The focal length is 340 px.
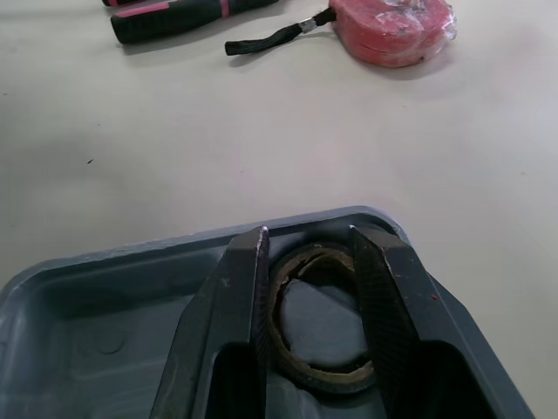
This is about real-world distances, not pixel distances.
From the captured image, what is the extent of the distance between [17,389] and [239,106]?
0.128 meters

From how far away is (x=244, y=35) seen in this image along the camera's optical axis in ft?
0.606

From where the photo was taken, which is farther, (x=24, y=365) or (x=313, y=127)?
(x=313, y=127)

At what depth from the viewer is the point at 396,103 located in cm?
15.9

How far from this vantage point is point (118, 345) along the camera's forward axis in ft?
0.332

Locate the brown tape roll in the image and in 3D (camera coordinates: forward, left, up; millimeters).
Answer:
(319, 375), at (92, -10, -45)

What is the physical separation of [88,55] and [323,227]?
15.9 centimetres

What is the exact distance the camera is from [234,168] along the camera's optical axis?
0.139m

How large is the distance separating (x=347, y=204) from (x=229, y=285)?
0.071 meters

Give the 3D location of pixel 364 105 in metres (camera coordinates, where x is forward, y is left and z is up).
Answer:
(0.158, -0.038, 0.047)

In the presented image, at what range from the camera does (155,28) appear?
18.1cm

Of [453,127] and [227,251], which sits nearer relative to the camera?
[227,251]

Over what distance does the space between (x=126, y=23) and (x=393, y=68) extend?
140mm

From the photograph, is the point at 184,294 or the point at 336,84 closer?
the point at 184,294

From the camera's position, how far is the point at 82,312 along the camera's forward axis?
0.347ft

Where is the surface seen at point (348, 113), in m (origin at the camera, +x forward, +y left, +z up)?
(0.156, -0.030, 0.043)

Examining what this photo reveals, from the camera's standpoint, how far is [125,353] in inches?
3.93

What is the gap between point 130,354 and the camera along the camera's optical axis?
100 millimetres
